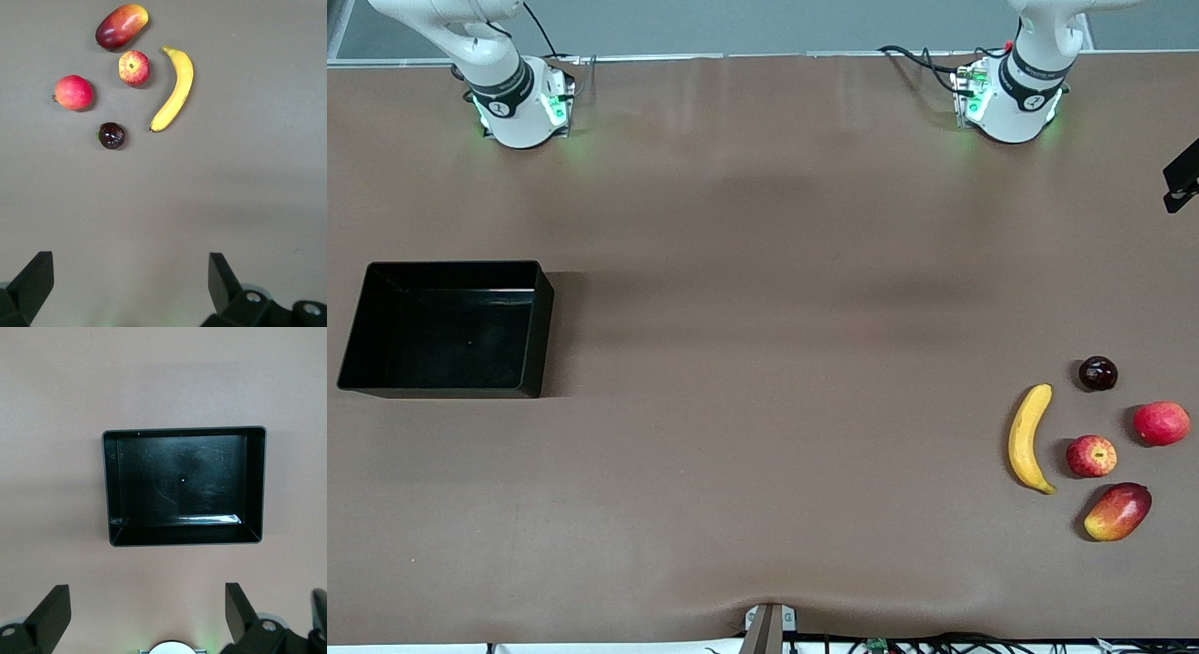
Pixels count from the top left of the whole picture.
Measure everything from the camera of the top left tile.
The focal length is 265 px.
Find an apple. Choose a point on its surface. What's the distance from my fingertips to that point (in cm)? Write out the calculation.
Where the fingertips would meet: pixel (130, 266), depth ~ 16.4 cm
Apple: pixel (133, 67), depth ~ 54.5 cm
Ahead = object depth - fingertip depth = 54.5 - 16.4 = 38.1 cm
Right of the fingertips ~ -1.8 cm
Down from the fingertips ~ -26.6 cm
Total distance = sqrt(ahead**2 + right**2 + down**2) = sqrt(38.1**2 + (-1.8)**2 + (-26.6)**2) = 46.5 cm
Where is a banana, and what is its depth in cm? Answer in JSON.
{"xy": [182, 85], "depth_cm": 56.9}
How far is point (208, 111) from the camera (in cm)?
60.9
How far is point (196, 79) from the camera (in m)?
0.60
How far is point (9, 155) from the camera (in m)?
0.65
